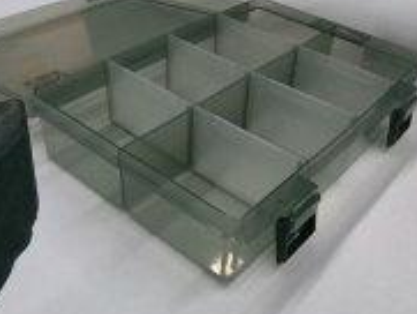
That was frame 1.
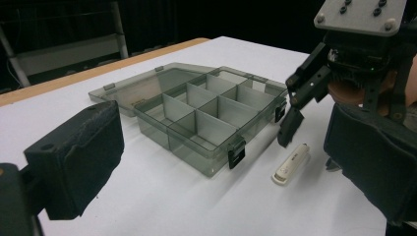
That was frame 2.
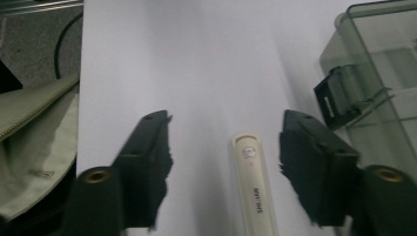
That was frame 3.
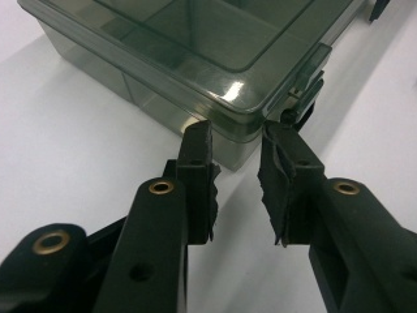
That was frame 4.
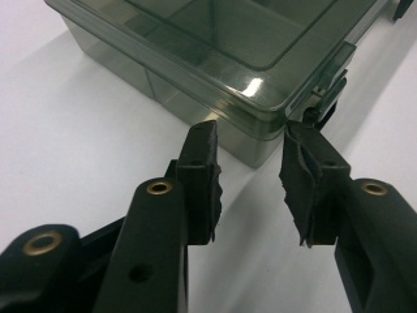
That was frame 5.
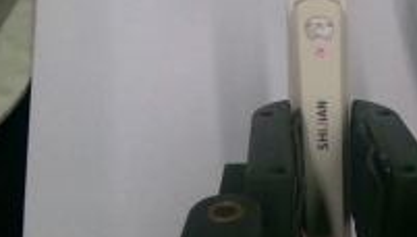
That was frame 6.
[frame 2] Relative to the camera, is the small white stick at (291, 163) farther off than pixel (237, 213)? yes
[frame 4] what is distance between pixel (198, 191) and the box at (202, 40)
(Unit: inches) The actual distance between pixel (198, 191) and the box at (202, 40) is close to 2.6 inches.
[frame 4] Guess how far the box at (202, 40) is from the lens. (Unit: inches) From where the picture was taken, the box at (202, 40) is about 4.4 inches away.
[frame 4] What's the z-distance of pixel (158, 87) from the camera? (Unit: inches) From the lens, pixel (158, 87) is about 4.3 inches away.
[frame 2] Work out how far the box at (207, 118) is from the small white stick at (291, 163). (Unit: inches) The vector from the box at (207, 118) to the small white stick at (291, 163) has a length of 4.5 inches.
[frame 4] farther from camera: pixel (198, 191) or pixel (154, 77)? Ranking pixel (198, 191) and pixel (154, 77) by depth, the farther comes out as pixel (154, 77).
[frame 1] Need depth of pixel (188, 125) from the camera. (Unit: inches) Along the camera's viewing axis, pixel (188, 125) is 9.7 inches out.
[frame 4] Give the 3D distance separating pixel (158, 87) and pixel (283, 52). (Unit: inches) The segment joining pixel (158, 87) and pixel (283, 52) has a length of 1.9 inches.
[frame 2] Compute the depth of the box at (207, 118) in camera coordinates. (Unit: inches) The depth of the box at (207, 118) is 10.3 inches.
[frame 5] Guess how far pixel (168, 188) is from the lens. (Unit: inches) The camera is separated from pixel (168, 188) by 2.9 inches.
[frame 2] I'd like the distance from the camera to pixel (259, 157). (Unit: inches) Looking through the camera, pixel (259, 157) is about 10.3 inches away.
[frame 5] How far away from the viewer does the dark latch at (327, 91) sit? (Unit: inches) Relative to the camera, the dark latch at (327, 91) sits at a depth of 4.4 inches.
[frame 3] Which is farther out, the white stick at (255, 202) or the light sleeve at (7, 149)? For the white stick at (255, 202) versus the light sleeve at (7, 149), the deeper object is the light sleeve.
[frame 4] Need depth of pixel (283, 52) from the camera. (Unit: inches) The depth of pixel (283, 52) is 4.2 inches.
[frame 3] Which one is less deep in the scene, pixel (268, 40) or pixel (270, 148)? In the comparison between pixel (268, 40) and pixel (270, 148), the closer to the camera is pixel (270, 148).
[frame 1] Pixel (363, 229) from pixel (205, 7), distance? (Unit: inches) The Euclidean distance from pixel (363, 229) to pixel (205, 7) measures 10.7 inches.
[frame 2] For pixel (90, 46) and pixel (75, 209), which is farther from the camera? Measured from the camera, the farther of pixel (90, 46) and pixel (75, 209) is pixel (90, 46).
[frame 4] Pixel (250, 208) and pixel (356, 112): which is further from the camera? Of pixel (250, 208) and pixel (356, 112), the one sitting further away is pixel (356, 112).
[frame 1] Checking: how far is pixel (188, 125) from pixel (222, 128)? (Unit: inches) The straight-line distance between pixel (188, 125) and pixel (222, 128) is 0.8 inches.
